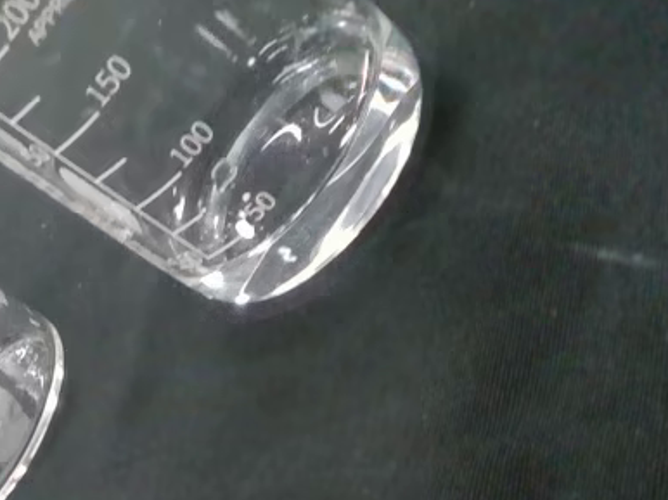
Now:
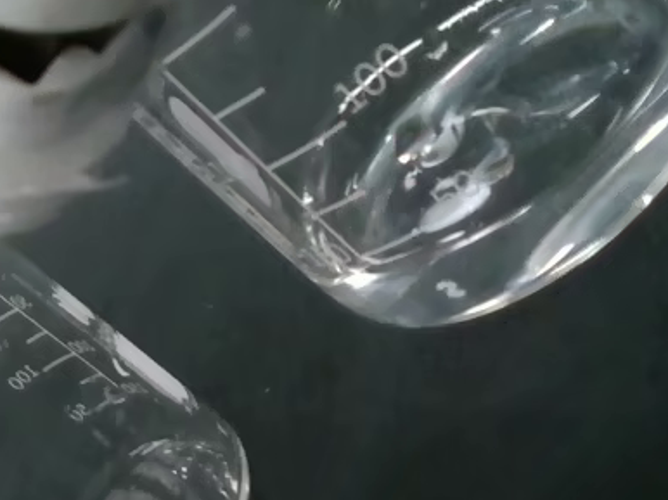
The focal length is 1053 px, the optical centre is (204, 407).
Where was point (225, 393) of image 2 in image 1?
[53, 299]
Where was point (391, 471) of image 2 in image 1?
[157, 331]
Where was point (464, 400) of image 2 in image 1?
hidden
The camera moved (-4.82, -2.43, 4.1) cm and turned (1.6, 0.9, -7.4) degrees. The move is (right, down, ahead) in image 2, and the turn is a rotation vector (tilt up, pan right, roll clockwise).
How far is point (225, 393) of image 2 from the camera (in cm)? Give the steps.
Match in image 1: (53, 299)
Lens distortion: small
Without the rotation = (53, 299) rotated by (-1.6, -0.9, 7.4) degrees = (50, 309)
Parallax in x = 50 − 225 = -175 px
Pixels from centre = 50 − 204 = -154 px
Depth = (focal length × move right − pixels from centre × move ahead) ÷ parallax = (1053 × (-4.82) − (-154) × 4.1) ÷ (-175) = (-5075.46 − (-631.4)) ÷ (-175) = -4444.06 ÷ (-175) = 25.4 cm
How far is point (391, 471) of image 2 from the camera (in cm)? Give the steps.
Match in image 1: (157, 331)
Lens distortion: small
Without the rotation = (157, 331) rotated by (-1.6, -0.9, 7.4) degrees = (149, 354)
Parallax in x = 149 − 391 = -242 px
Pixels from centre = 149 − 204 = -55 px
Depth = (focal length × move right − pixels from centre × move ahead) ÷ parallax = (1053 × (-4.82) − (-55) × 4.1) ÷ (-242) = (-5075.46 − (-225.5)) ÷ (-242) = -4849.96 ÷ (-242) = 20.0 cm
